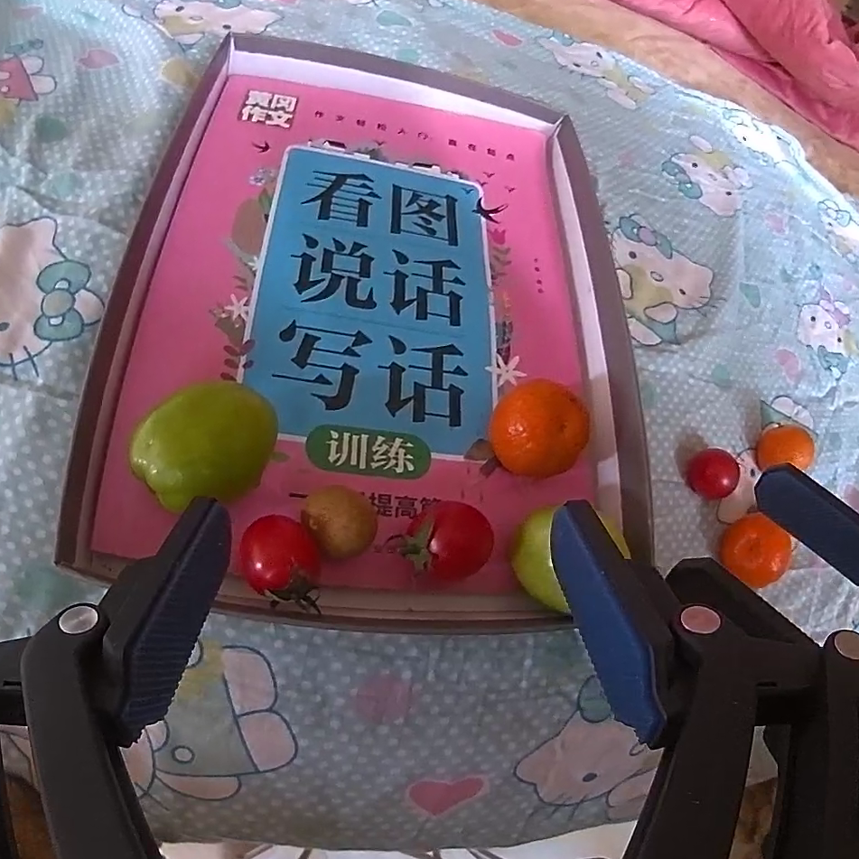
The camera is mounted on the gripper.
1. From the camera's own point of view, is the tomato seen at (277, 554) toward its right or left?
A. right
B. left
B.
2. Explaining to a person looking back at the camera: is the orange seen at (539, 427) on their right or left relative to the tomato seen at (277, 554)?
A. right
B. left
B.
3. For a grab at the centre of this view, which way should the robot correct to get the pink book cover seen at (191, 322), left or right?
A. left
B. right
A.
